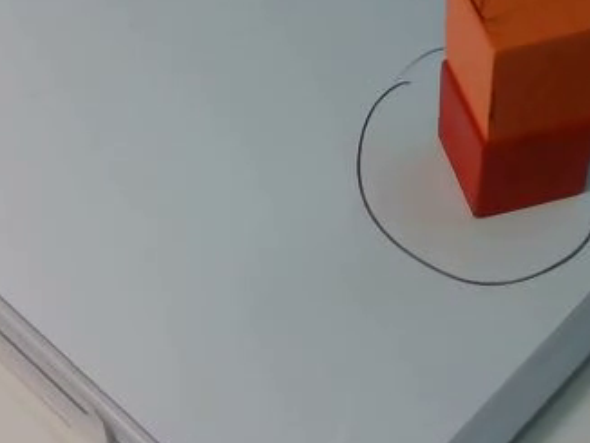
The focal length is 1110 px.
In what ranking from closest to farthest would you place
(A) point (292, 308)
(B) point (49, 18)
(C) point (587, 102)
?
(C) point (587, 102)
(A) point (292, 308)
(B) point (49, 18)

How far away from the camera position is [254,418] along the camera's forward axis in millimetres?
427

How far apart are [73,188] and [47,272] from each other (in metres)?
0.044

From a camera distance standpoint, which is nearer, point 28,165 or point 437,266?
point 437,266

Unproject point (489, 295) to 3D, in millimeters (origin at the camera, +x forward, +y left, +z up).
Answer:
(451, -80, -31)

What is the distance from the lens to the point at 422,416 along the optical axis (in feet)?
1.380

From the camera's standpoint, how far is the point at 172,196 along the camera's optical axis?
497mm

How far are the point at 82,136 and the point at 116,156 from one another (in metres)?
0.021

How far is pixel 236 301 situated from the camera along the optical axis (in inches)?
18.14

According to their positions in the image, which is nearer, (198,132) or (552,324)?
(552,324)

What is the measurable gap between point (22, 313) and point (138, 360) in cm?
5.5

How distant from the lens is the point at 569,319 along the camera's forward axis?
442 millimetres

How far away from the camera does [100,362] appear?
0.450 meters

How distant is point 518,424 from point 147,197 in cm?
19.2

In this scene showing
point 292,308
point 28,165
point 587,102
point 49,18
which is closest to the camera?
point 587,102

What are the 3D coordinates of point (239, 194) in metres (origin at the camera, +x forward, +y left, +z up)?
(0.494, 0.024, 0.012)

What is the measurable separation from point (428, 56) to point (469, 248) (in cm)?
11.5

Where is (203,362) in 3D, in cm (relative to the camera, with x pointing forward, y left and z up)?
(44.5, 3.6, -5.6)

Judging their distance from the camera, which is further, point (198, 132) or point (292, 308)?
point (198, 132)

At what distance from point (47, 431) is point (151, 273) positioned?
0.076m

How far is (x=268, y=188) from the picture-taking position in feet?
1.624

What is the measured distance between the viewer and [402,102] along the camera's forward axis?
0.519 meters

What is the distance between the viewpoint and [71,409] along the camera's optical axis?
1.441 ft
